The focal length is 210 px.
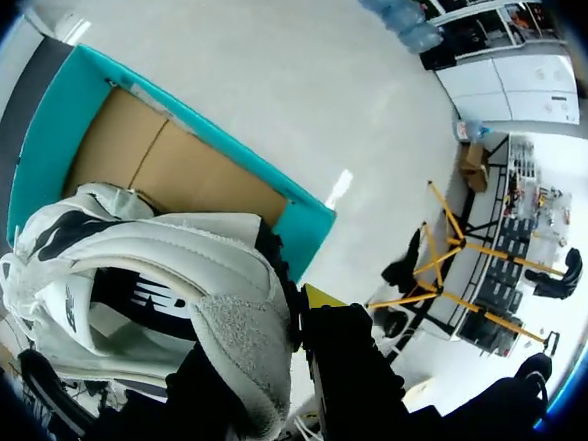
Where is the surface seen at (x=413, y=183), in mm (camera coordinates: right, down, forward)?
(1049, -309, 1624)

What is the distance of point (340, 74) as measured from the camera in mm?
1150

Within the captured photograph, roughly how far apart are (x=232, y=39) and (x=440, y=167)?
2168 mm

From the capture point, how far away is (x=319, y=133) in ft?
3.873

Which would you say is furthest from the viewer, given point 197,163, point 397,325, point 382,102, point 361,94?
point 397,325

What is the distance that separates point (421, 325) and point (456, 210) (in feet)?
4.894

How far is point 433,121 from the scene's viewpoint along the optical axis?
163.2 cm

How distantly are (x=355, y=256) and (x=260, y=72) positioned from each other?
1.368 meters

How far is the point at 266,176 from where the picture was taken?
26.3cm

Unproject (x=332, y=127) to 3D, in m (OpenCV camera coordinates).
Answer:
(0.242, -0.571, 1.205)

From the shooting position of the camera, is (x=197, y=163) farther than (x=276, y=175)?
Yes

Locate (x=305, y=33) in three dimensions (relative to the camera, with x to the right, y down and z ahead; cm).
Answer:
(9.1, -122.5, 99.0)

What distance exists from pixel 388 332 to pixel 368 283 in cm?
50.6

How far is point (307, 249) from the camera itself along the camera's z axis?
0.841ft

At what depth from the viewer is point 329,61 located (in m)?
1.098

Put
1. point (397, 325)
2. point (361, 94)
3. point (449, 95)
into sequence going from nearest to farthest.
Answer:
point (361, 94) < point (397, 325) < point (449, 95)

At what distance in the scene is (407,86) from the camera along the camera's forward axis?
141.5 cm

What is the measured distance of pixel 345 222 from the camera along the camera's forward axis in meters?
1.393

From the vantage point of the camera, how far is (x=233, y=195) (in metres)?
0.337

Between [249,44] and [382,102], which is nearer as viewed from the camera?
[249,44]

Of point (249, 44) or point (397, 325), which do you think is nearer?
point (249, 44)

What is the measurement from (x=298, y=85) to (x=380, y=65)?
834mm

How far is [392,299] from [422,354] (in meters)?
0.991
